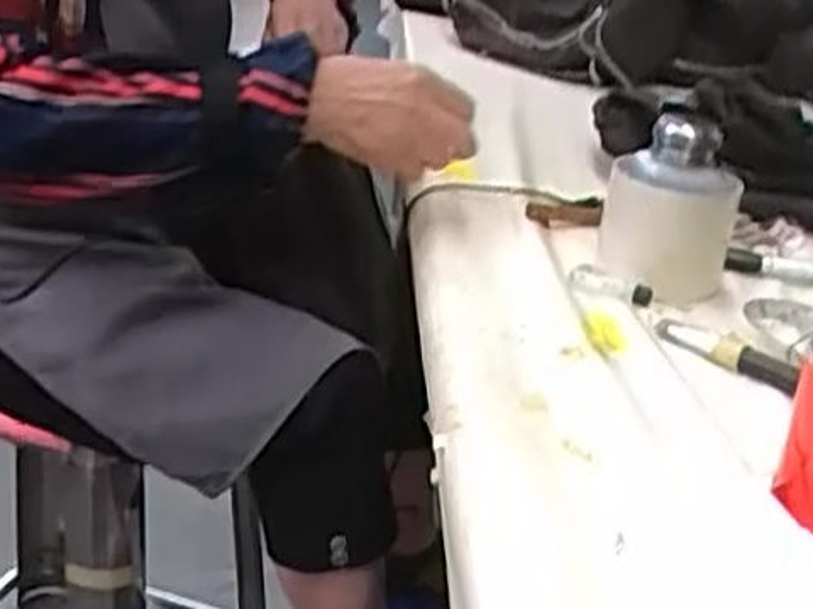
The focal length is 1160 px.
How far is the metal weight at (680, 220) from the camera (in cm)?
70.7
